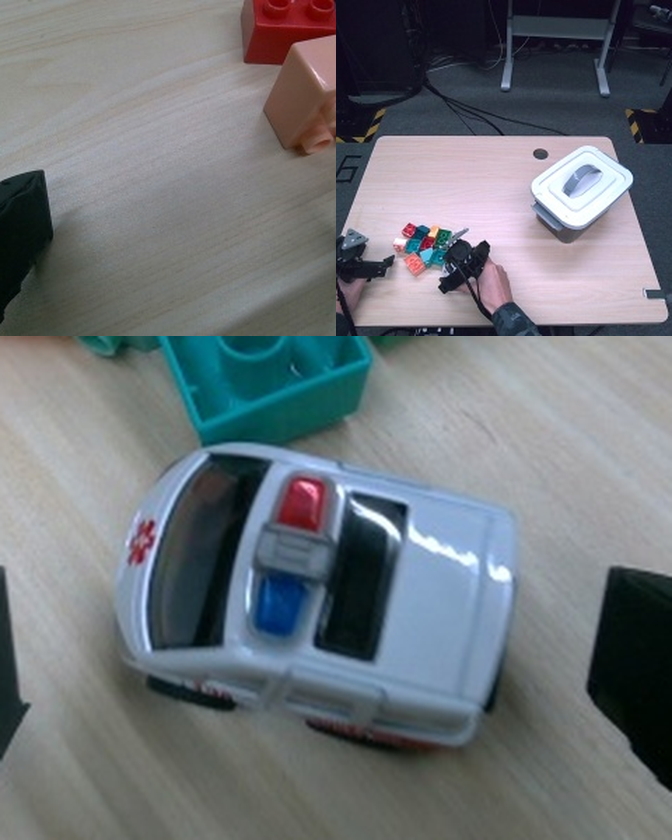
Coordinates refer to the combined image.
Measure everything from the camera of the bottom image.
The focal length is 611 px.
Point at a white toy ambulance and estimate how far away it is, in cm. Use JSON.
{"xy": [314, 594], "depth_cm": 7.4}
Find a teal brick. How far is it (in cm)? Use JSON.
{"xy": [258, 337], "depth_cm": 11.0}
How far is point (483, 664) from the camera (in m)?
0.073
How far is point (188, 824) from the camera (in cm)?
10.7
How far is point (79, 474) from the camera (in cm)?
12.3
